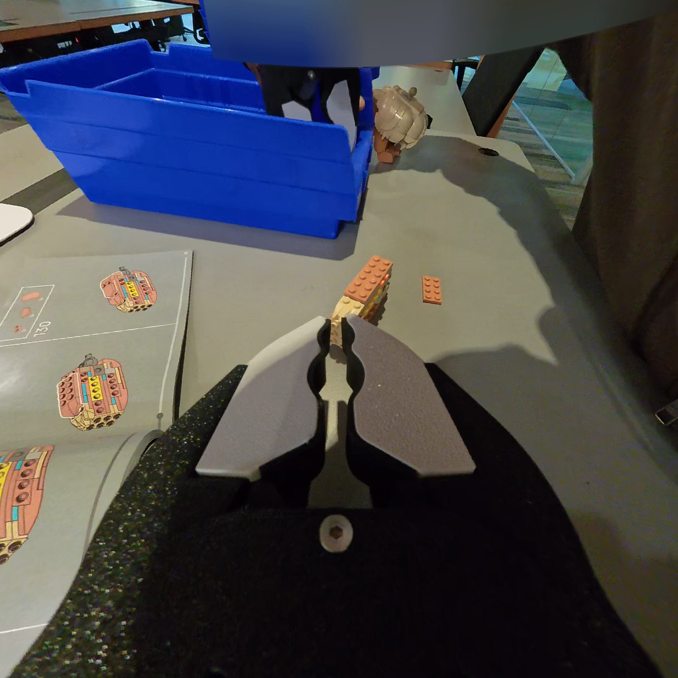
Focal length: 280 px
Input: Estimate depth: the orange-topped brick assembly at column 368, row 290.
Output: 191 millimetres.
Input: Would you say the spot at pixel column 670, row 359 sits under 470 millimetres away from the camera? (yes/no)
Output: Yes.
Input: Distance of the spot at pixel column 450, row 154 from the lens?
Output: 470 millimetres.
